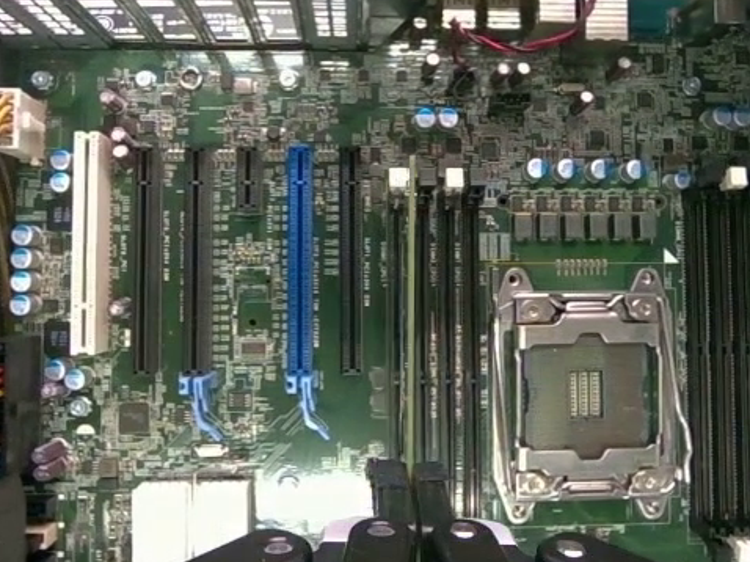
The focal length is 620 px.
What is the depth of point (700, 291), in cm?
25.5
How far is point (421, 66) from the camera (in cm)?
25.8
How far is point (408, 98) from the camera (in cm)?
25.7
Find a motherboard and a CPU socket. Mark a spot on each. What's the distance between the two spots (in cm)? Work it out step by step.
Motherboard: at (305, 266), depth ≈ 24.4 cm
CPU socket: at (587, 408), depth ≈ 25.0 cm
Offset in the image plane ≈ 12.8 cm
Depth offset = 25.0 - 24.4 = 0.6 cm
Distance = √(offset in the image plane² + depth offset²) = √(12.8² + 0.6²) = 12.8 cm
